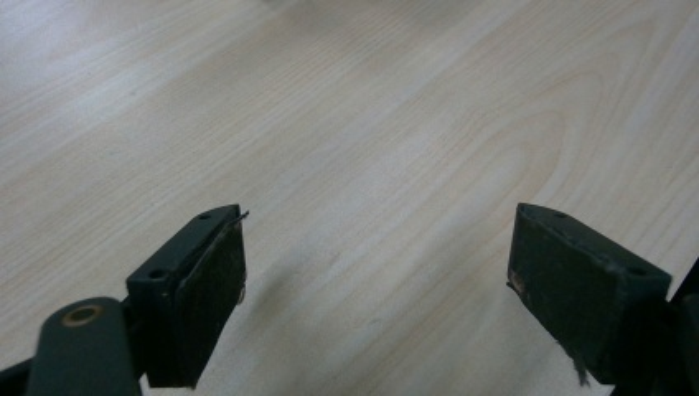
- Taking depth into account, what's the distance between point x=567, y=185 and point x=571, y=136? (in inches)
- 0.9 in
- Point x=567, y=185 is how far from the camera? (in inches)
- 5.0 in
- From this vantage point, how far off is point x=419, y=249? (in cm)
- 11.8 cm
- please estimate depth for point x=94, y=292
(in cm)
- 11.5 cm
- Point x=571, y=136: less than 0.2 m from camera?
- yes
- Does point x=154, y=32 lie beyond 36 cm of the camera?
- no
